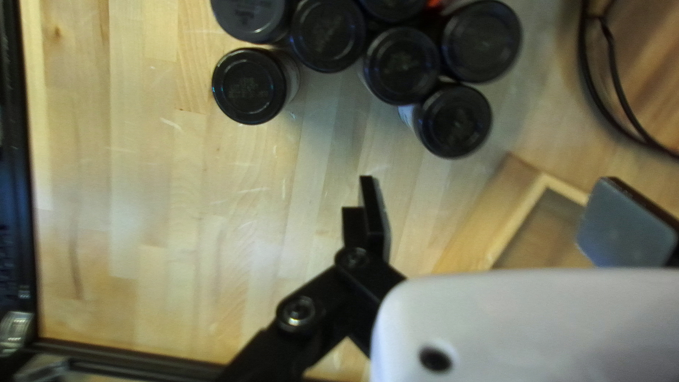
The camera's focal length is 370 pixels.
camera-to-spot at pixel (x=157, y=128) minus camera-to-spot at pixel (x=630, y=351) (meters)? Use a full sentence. The spot at pixel (x=157, y=128) sits deeper in the scene than the spot at pixel (x=630, y=351), by 0.268 m.
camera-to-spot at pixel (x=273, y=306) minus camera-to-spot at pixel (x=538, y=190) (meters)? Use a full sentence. The spot at pixel (x=273, y=306) sits deeper in the scene than the spot at pixel (x=538, y=190), by 0.112 m.
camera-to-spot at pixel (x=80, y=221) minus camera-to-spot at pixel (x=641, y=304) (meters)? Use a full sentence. The spot at pixel (x=80, y=221) sits deeper in the scene than the spot at pixel (x=641, y=304), by 0.285 m.
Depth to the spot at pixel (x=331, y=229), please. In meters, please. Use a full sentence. Looking through the camera, the spot at pixel (x=331, y=229) is about 0.363 m away.
